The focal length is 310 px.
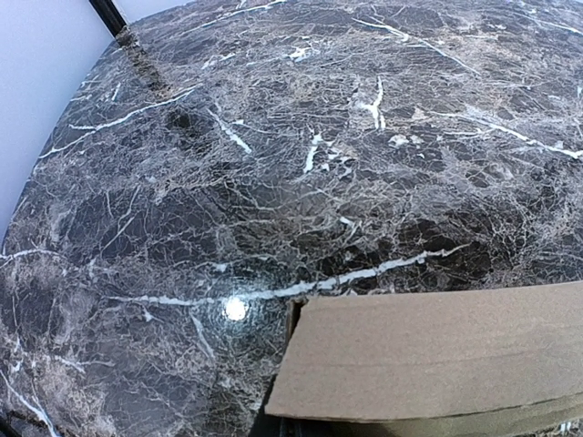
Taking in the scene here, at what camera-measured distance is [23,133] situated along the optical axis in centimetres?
35.0

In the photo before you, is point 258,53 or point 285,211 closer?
point 285,211

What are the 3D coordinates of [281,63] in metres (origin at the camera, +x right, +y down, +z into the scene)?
(-0.002, -0.169, 0.310)

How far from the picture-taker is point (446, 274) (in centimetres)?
18.2

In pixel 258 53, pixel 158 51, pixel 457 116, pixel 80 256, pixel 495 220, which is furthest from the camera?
pixel 158 51

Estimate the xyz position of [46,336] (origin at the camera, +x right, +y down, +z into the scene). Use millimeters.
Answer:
(-234, 115, 231)

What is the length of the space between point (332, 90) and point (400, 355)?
0.249 meters

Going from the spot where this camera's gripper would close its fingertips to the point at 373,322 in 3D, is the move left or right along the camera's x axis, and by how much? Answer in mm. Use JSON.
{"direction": "right", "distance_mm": 28}

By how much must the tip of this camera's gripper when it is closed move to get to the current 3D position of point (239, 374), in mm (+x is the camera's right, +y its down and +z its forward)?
(-31, 47, 93)

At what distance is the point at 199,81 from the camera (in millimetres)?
331

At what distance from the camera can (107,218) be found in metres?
0.271

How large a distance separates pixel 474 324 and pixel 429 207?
129 millimetres

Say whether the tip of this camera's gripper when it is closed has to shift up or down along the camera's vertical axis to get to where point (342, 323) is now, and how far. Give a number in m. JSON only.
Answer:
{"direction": "up", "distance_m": 0.020}

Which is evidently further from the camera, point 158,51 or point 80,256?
point 158,51

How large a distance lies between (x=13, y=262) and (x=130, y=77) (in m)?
0.302

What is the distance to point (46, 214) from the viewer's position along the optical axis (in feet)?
1.000

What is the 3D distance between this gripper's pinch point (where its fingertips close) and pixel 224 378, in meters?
0.114

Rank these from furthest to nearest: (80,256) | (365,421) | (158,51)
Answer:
(158,51)
(80,256)
(365,421)

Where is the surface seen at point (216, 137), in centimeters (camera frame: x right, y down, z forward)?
(-6.3, -7.7, 28.1)

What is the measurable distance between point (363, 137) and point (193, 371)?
21.8cm

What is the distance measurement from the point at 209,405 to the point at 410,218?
0.612ft

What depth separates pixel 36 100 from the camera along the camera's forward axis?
0.371 meters

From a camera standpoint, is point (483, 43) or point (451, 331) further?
point (483, 43)

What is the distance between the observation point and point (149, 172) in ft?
0.930

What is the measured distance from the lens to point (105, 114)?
35.9cm

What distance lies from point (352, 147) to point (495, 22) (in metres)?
0.292

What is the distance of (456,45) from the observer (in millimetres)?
270
